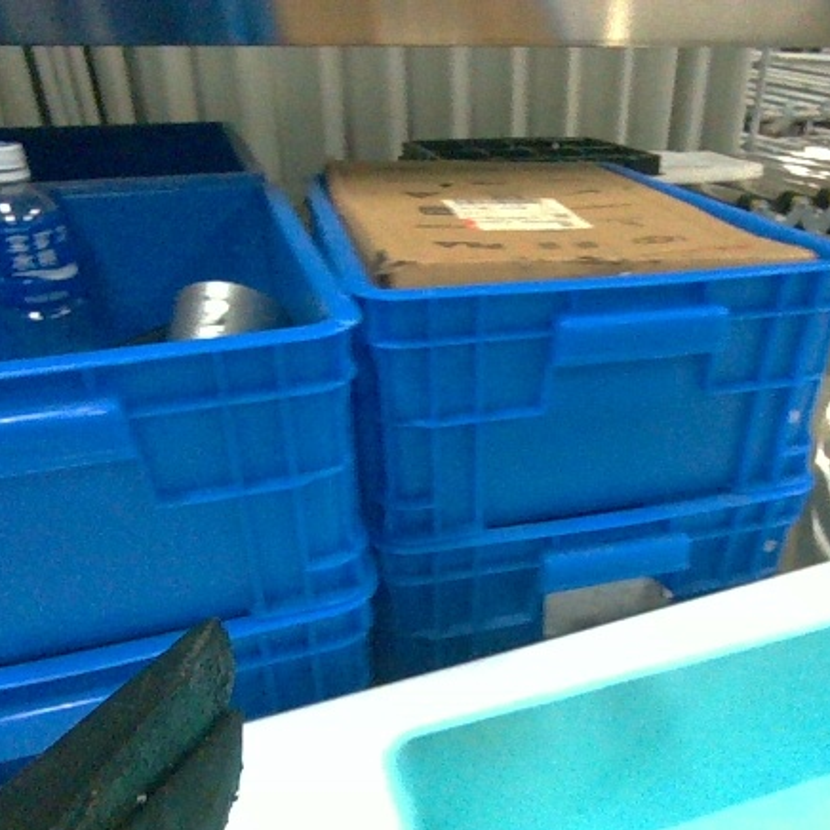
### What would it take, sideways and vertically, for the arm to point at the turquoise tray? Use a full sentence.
Lining up the fingers on the turquoise tray means moving them 1 inch left and 7 inches down.

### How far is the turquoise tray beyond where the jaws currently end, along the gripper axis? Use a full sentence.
Moving straight along its axis, the tool tip reaches the level of the turquoise tray after 5 inches.

